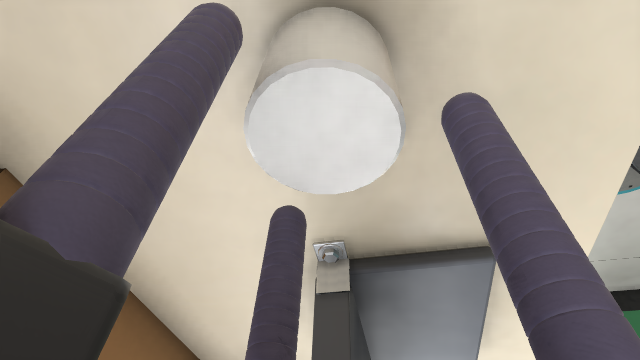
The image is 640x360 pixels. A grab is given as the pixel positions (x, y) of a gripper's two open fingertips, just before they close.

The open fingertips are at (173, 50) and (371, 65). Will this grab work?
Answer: No

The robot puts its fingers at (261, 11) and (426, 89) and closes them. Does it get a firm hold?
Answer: Yes

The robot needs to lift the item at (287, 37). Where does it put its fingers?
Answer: [[231, 92], [422, 100]]

